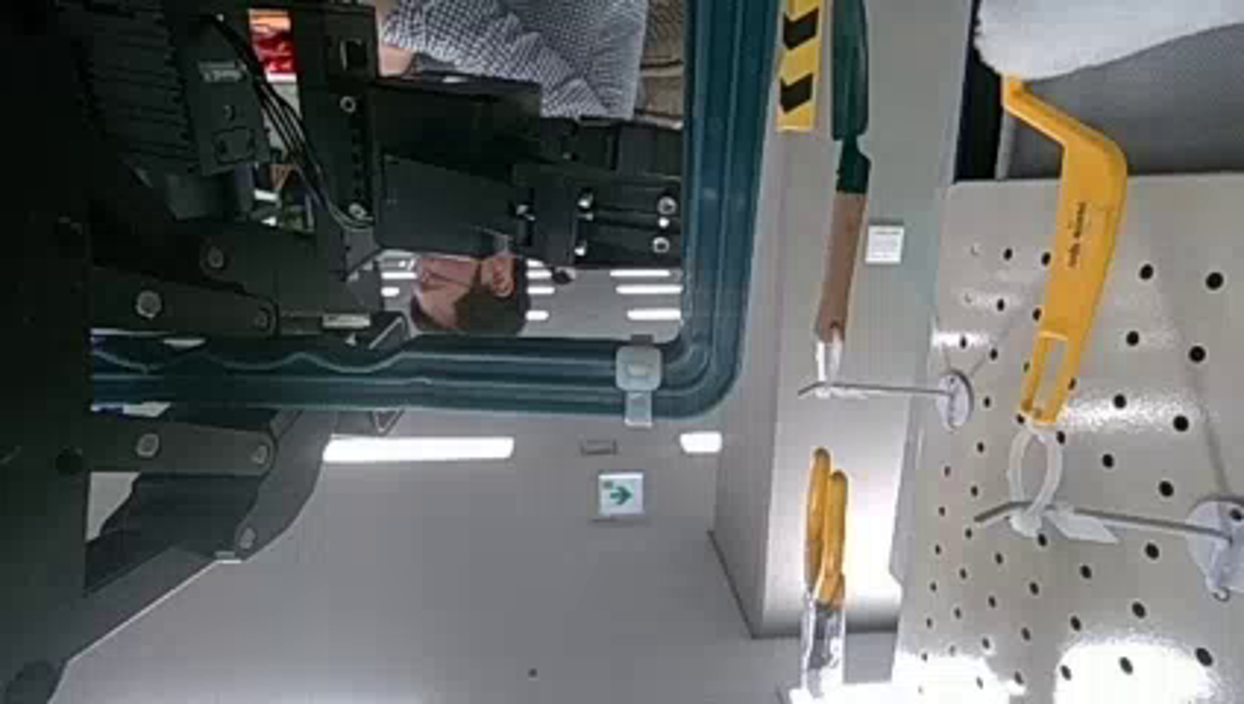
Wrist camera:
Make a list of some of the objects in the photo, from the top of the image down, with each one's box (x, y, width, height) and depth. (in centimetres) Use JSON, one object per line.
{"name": "white pegboard", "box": [895, 176, 349, 528], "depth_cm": 26.9}
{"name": "yellow handled pliers", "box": [804, 449, 44, 158], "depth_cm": 39.5}
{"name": "green exit sign", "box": [599, 472, 46, 47], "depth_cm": 344.0}

